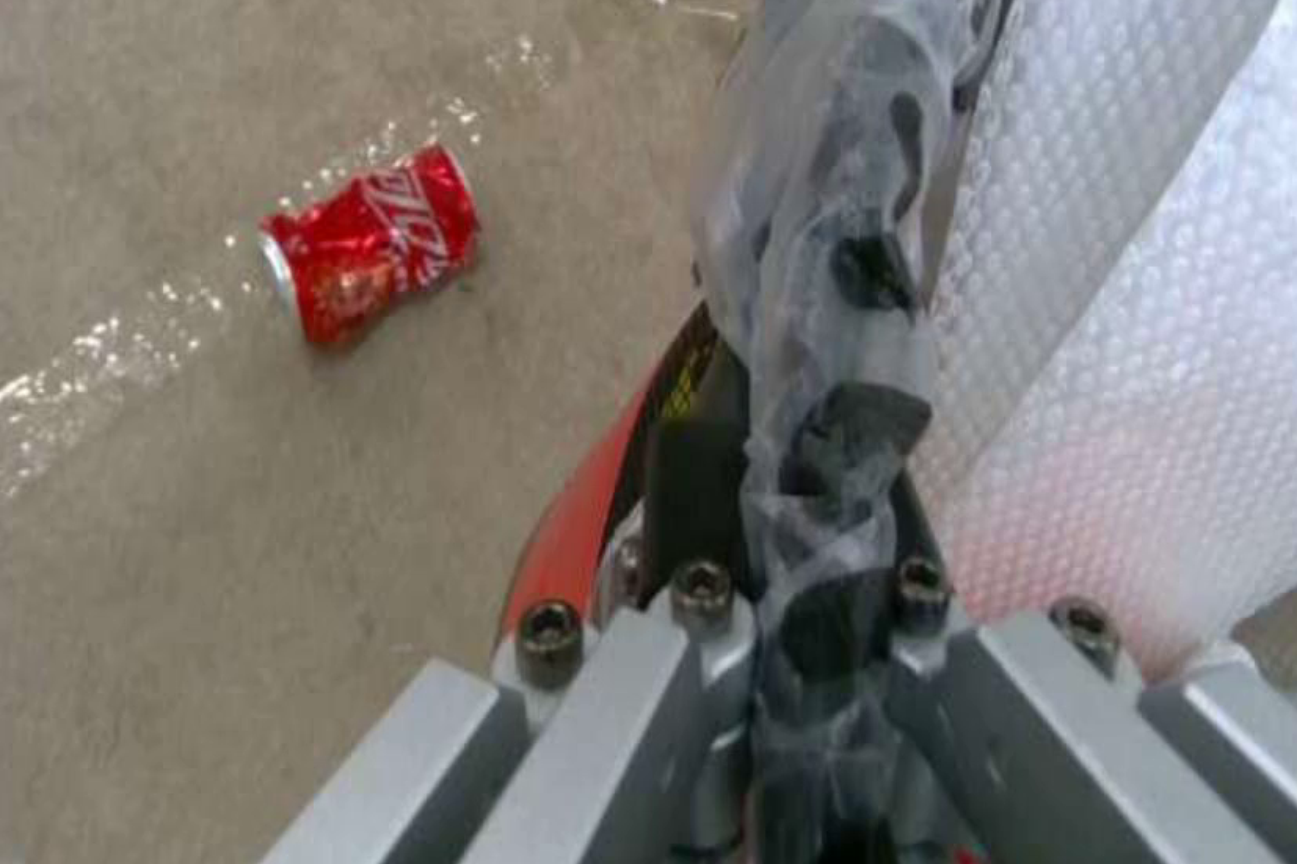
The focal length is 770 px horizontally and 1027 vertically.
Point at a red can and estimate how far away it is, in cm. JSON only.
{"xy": [367, 245], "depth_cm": 47.0}
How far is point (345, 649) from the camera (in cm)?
43.0
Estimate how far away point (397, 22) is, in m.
0.567
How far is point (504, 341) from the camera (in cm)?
51.9
